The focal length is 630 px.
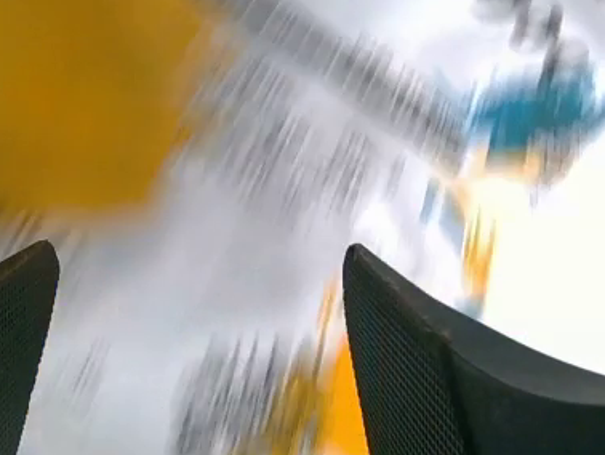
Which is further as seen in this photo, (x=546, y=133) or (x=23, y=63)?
(x=546, y=133)

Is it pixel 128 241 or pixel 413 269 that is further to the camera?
pixel 413 269

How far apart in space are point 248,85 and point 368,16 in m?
0.04

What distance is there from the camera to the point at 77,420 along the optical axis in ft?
0.61

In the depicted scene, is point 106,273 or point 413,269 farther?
point 413,269

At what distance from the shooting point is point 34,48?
0.491 ft

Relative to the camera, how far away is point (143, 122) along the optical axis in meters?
0.17

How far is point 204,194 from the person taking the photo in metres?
0.19

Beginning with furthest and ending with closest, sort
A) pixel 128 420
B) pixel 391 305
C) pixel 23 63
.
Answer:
pixel 128 420 > pixel 23 63 > pixel 391 305

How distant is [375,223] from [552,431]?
0.532ft

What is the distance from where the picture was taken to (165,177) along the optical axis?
0.586 feet

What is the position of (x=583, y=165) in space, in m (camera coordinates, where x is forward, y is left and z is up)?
(0.259, -0.110, 0.025)

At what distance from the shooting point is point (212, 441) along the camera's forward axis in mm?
214

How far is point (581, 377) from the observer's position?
0.08 meters

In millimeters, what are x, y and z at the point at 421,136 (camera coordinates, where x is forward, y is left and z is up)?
(217, -40, 31)

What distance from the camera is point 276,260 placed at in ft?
0.67

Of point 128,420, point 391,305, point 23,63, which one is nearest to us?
point 391,305

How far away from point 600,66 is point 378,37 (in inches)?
3.97

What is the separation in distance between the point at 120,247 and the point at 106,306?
1.9 cm

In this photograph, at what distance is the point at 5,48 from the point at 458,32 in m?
0.14

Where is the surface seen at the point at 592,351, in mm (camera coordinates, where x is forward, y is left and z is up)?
(299, -128, -55)

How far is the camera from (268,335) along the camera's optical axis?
21.2 cm

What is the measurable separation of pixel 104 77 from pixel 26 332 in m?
0.07
